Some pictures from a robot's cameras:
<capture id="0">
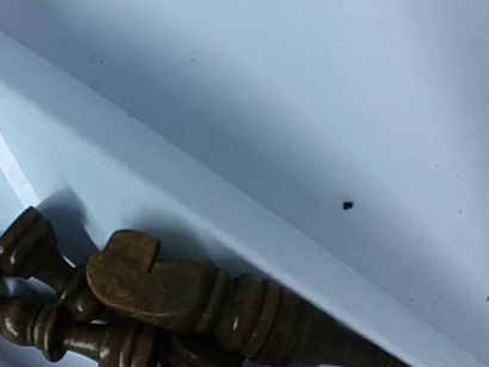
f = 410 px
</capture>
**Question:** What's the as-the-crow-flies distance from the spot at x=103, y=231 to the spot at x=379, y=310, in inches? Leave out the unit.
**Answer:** 2.4

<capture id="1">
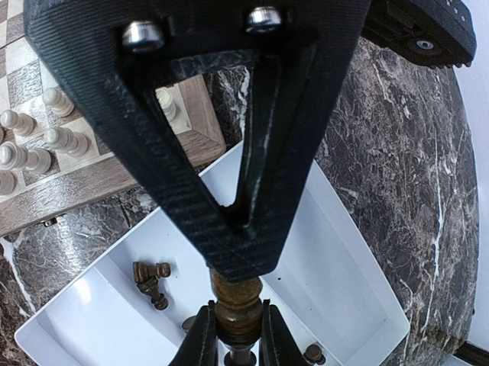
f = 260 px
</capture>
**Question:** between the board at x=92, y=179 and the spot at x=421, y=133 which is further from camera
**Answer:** spot at x=421, y=133

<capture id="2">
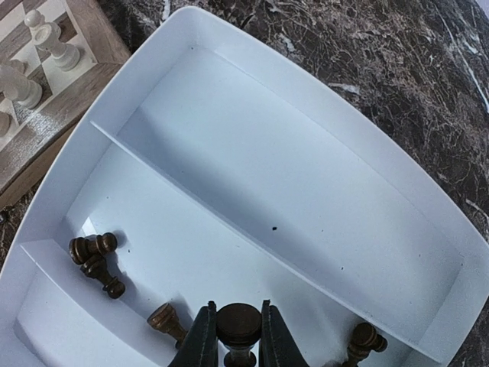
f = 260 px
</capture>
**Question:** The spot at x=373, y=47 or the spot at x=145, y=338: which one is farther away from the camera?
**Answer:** spot at x=373, y=47

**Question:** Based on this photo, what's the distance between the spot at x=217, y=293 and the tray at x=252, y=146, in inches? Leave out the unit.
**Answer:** 3.4

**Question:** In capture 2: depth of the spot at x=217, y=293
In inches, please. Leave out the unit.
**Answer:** 5.5

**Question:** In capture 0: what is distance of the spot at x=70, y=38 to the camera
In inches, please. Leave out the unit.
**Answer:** 3.1

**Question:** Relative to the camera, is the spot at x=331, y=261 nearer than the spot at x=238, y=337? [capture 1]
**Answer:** nope

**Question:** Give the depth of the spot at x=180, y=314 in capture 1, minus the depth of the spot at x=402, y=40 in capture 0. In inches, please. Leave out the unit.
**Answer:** 4.3

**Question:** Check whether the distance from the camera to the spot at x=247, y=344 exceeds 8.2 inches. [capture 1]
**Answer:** nope

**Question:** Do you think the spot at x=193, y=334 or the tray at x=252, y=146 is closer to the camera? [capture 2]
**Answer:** spot at x=193, y=334

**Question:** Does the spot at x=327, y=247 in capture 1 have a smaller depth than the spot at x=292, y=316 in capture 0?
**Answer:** nope

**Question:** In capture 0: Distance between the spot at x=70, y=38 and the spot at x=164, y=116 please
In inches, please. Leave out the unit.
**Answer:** 1.1

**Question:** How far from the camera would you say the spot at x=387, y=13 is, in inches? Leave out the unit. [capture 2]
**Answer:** 6.4

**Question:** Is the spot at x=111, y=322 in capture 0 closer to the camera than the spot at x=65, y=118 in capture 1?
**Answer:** yep

